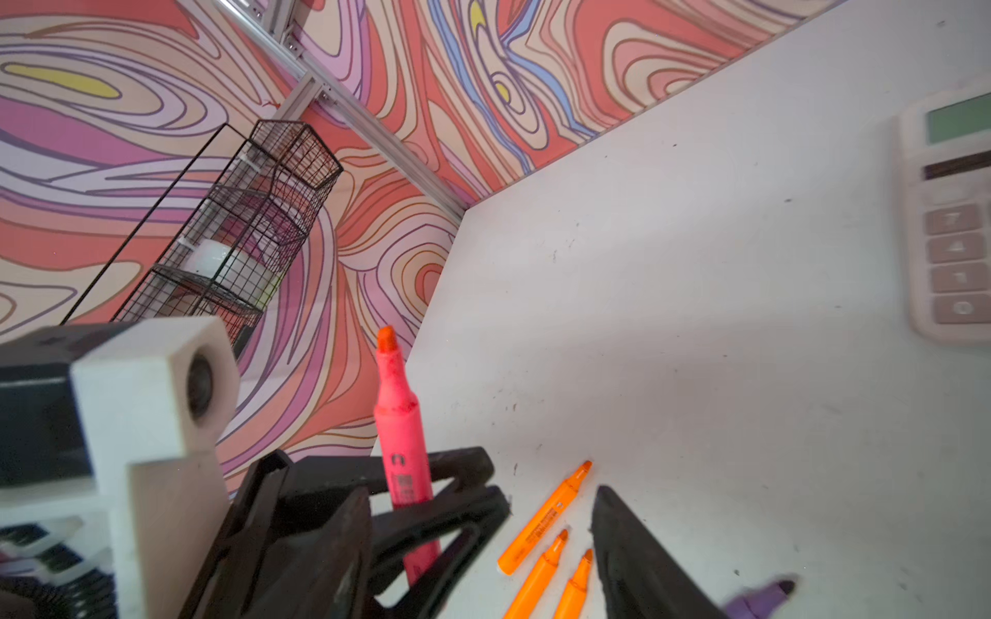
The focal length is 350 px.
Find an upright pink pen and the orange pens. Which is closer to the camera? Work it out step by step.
Upright pink pen: pixel (399, 428), depth ≈ 11.1 cm
Orange pens: pixel (541, 522), depth ≈ 29.7 cm
Compare the depths: 11.1 < 29.7
Closer to the camera: upright pink pen
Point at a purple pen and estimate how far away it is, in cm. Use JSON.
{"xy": [767, 595], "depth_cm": 18.8}
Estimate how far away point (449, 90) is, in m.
0.61
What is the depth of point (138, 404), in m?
0.08
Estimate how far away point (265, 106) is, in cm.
61.1
